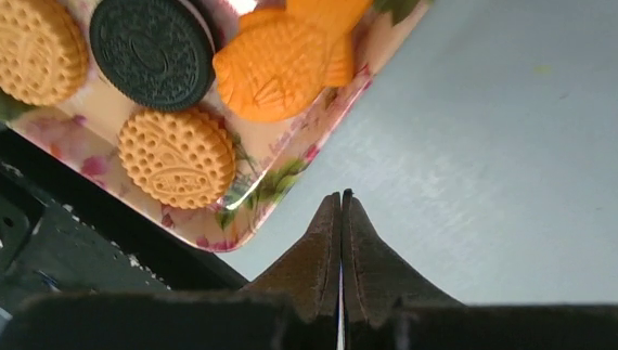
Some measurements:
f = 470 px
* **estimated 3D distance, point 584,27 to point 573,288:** 4.1 in.
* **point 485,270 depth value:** 7.4 in.
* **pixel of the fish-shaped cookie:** 285,66
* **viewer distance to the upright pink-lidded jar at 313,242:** Not visible.
